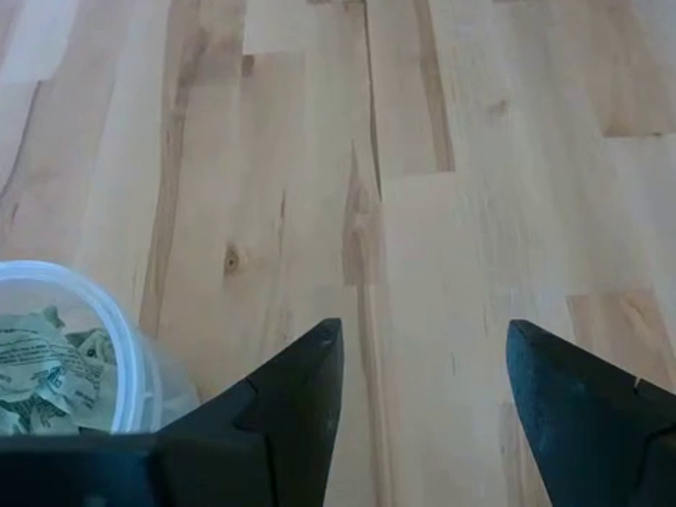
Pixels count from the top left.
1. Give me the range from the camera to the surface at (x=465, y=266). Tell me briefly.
Around 235 mm.
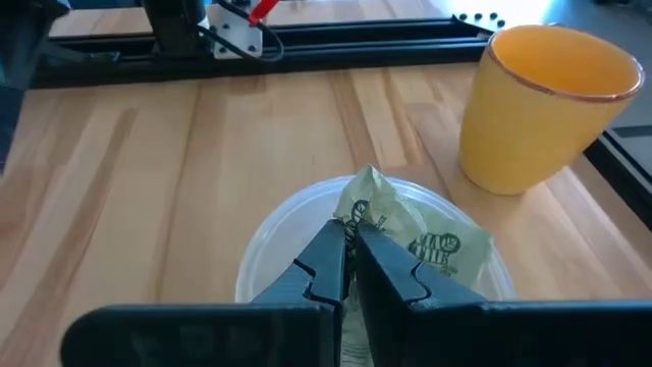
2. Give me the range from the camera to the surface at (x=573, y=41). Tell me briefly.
Around 219 mm.
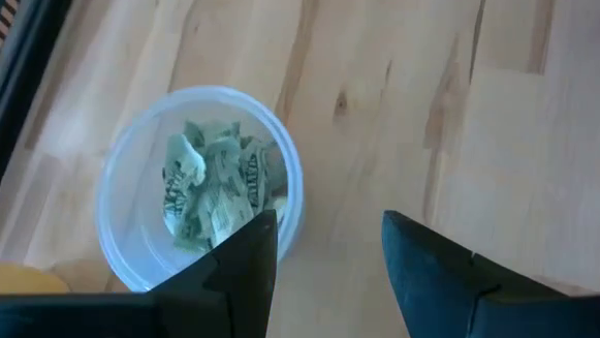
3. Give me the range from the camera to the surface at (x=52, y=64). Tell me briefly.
Around 305 mm.
